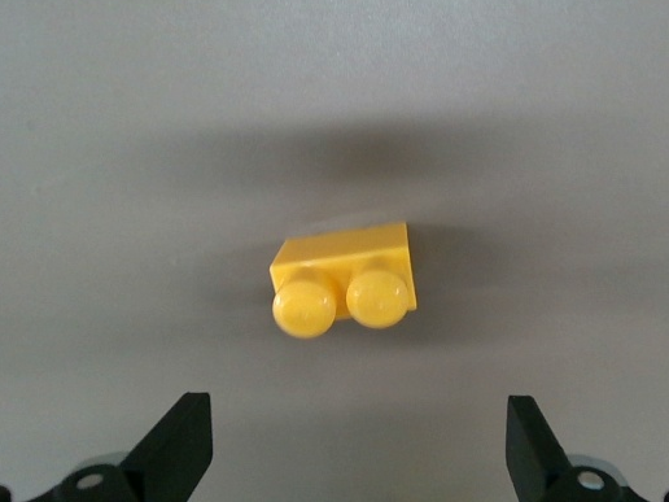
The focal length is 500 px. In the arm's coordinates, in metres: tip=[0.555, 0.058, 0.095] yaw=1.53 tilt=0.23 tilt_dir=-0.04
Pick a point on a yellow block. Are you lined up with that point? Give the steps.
Yellow block: at (341, 275)
Spot straight below the gripper: (369, 317)
Error right in the picture ~ -0.013 m
Error up in the picture ~ 0.013 m
Picture right, in the arm's axes = (cos(yaw), sin(yaw)) = (cos(1.53), sin(1.53)) = (0.041, 0.999)
Picture up, in the arm's axes = (-sin(yaw), cos(yaw)) = (-0.999, 0.041)
Move = error right * picture right + error up * picture up = -0.013 * (0.041, 0.999) + 0.013 * (-0.999, 0.041) = (-0.014, -0.012) m
New position = tip + move = (0.555, 0.058) + (-0.014, -0.012) = (0.541, 0.046) m
Distance to move = sqrt((-0.014)**2 + (-0.012)**2) = 0.018 m
Lined up (within 0.02 m)? 0.018 < 0.02, so yes
